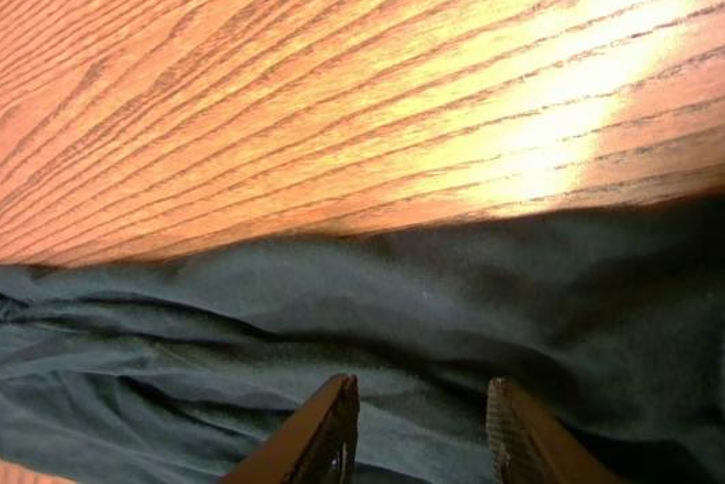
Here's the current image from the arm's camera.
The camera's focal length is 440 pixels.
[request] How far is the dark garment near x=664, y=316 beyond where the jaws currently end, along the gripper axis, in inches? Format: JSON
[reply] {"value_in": 1.2}
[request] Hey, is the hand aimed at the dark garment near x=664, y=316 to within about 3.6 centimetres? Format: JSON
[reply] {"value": false}
